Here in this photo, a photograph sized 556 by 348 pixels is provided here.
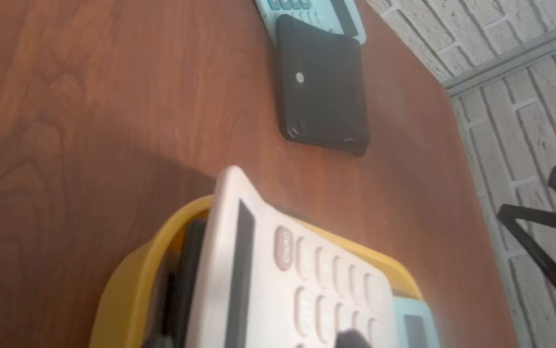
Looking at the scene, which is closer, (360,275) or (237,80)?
(360,275)

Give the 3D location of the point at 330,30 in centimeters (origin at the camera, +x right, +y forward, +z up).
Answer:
(5.9, 42.5, 15.4)

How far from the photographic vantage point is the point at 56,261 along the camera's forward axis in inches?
6.92

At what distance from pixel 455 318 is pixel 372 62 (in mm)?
332

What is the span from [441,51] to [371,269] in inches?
28.17

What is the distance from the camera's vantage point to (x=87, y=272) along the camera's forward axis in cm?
18.5

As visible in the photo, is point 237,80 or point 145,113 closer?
point 145,113

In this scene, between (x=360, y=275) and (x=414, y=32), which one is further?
(x=414, y=32)

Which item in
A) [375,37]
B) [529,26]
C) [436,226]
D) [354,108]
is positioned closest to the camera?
[354,108]

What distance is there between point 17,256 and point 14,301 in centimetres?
1.7

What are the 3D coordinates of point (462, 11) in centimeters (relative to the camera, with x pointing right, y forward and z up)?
(35.0, 71.9, 29.4)

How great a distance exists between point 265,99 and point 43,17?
0.595ft

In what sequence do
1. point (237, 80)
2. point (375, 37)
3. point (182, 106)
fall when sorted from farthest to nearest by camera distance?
point (375, 37) → point (237, 80) → point (182, 106)

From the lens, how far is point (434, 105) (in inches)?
28.54

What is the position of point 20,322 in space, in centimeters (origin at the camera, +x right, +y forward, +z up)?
(-10.8, 16.0, -5.7)

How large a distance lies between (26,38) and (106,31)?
4.8cm

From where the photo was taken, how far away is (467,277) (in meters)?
0.582

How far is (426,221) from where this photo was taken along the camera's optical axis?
52.5cm

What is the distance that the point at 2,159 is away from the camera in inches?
6.61

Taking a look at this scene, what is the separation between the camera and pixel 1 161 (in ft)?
0.550

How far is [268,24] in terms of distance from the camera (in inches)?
14.34

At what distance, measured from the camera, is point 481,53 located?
81.6cm

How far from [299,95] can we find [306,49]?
4.9 centimetres
